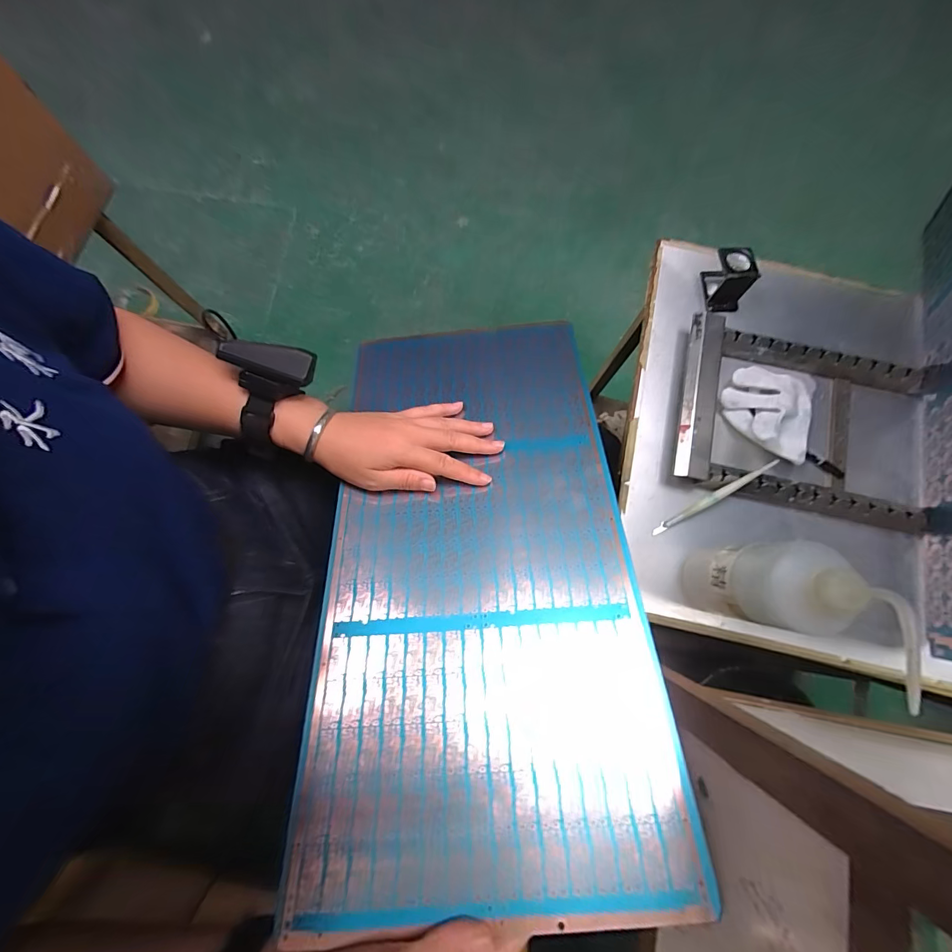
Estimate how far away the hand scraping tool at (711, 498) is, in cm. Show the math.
Edges: (652, 535), (780, 459)
Physical size parallel to the image plane ≈ 16.1 cm
Apparent size = √((780 - 652)² + (535 - 459)²) = 149 px
Focal length ≈ 420 px
Distance = focal length × physical size / apparent size = 420 × 16.1 / 149 = 45.4 cm
